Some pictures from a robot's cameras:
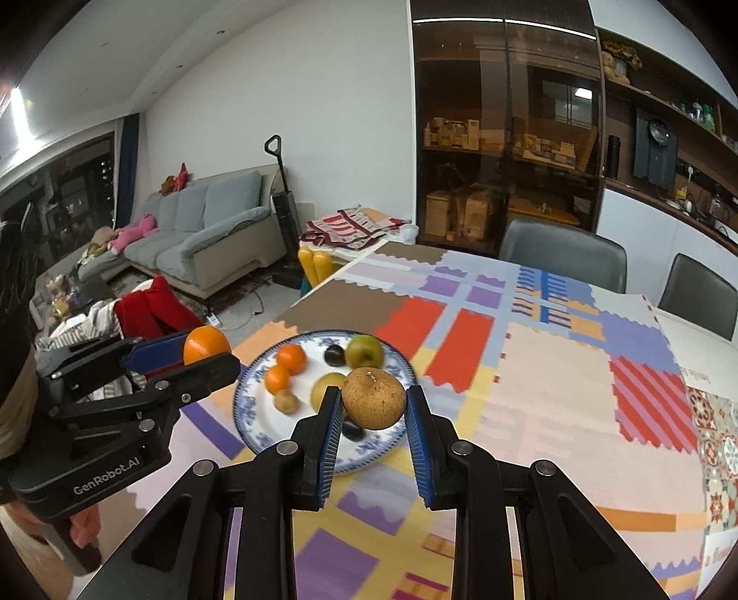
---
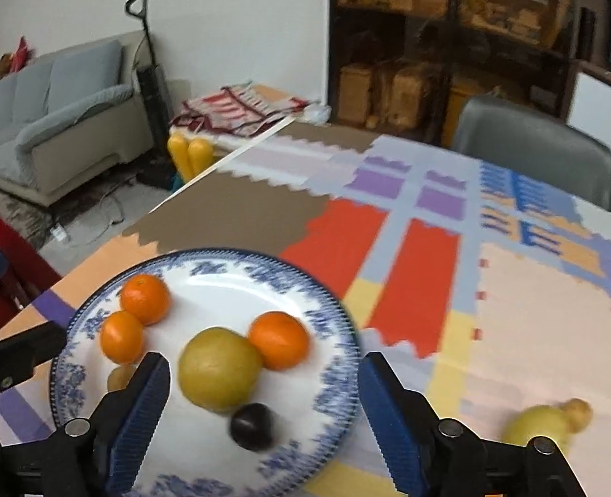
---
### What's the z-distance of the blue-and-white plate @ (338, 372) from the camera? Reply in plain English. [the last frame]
The blue-and-white plate @ (338, 372) sits about 8.5 inches away.

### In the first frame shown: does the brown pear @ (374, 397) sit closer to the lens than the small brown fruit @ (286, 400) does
yes

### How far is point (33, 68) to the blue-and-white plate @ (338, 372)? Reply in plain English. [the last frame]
Estimated: 121.5 inches.

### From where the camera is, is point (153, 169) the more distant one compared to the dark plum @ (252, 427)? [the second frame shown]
yes

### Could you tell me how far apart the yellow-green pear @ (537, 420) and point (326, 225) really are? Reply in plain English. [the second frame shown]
It's about 10.5 inches.

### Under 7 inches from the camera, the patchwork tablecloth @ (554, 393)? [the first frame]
no

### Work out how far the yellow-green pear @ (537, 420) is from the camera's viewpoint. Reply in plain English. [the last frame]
The camera is 6.2 inches from the yellow-green pear @ (537, 420).

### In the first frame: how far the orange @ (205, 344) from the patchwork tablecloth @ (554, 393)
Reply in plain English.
roughly 14.7 inches

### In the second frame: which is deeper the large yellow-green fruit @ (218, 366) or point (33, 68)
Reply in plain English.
Point (33, 68), it's more distant.

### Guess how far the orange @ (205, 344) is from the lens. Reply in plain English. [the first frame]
Depth: 5.5 inches.

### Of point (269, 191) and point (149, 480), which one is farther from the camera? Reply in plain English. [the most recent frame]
point (269, 191)

